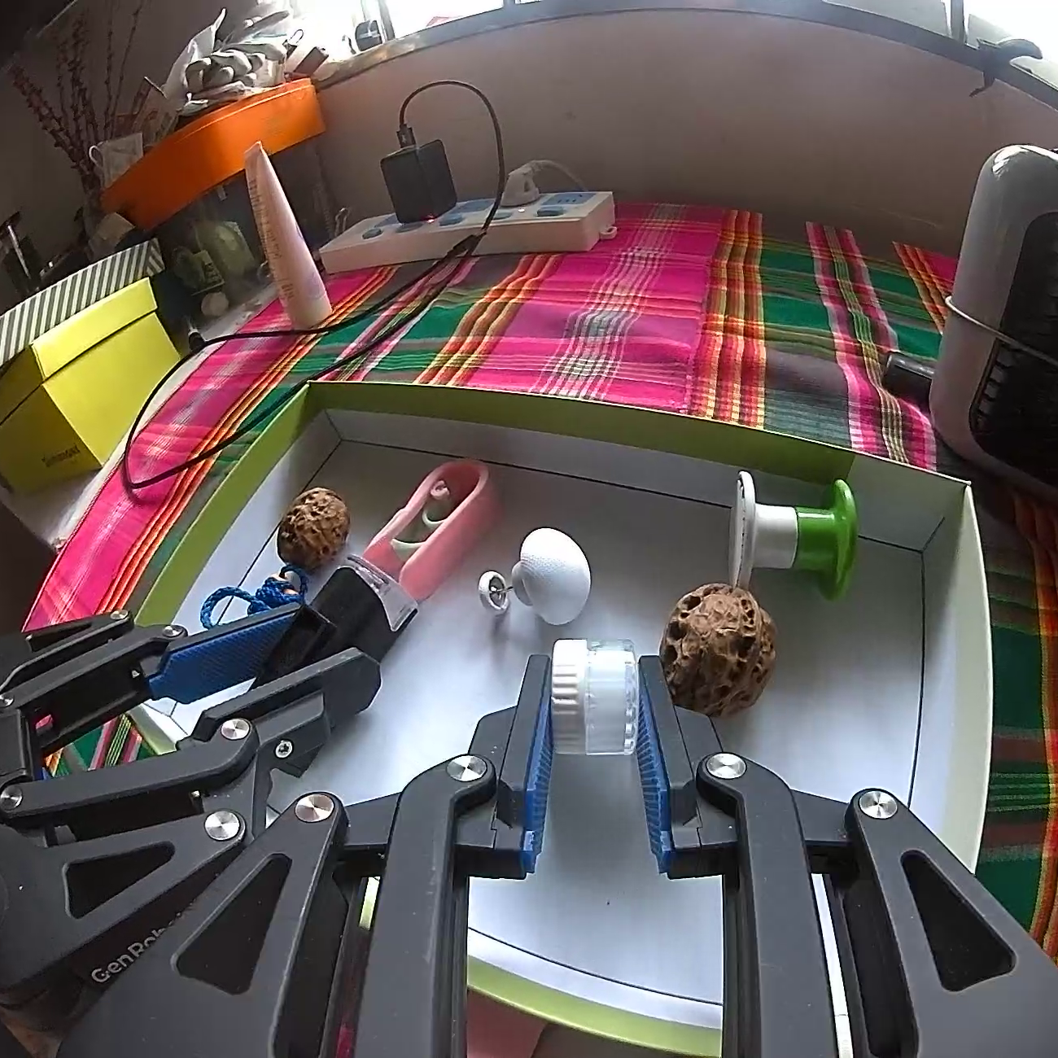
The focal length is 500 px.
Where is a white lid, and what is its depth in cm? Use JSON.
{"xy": [596, 696], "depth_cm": 10.1}
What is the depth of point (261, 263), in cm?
38.1
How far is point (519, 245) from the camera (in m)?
0.300
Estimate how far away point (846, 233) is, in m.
0.306
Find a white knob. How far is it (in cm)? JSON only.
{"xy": [552, 574], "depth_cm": 12.6}
